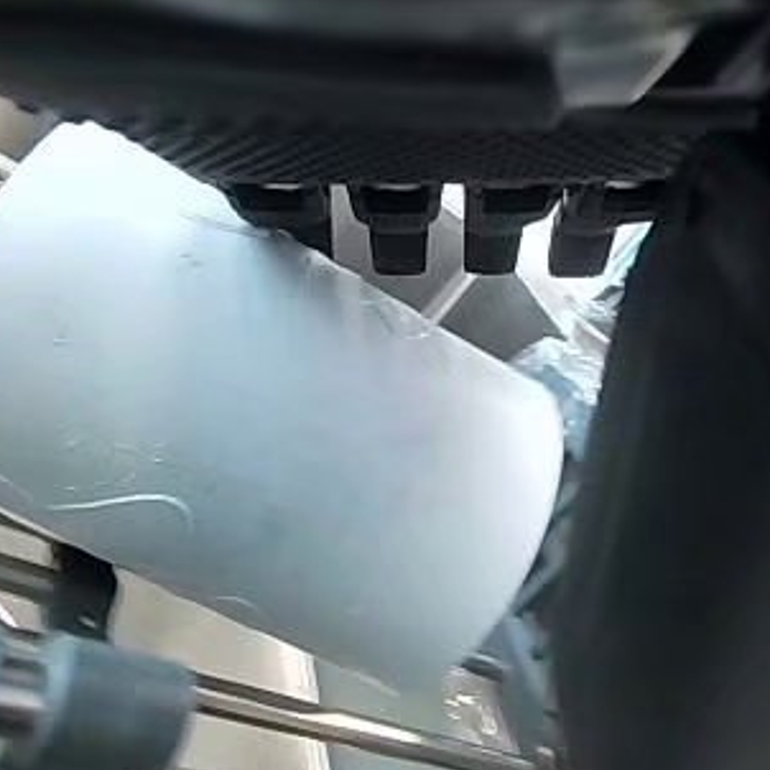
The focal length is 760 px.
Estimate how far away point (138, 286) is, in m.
0.111
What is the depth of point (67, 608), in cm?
12.6
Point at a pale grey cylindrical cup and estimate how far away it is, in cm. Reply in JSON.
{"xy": [228, 467], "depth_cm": 11.3}
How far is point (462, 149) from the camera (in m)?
0.066
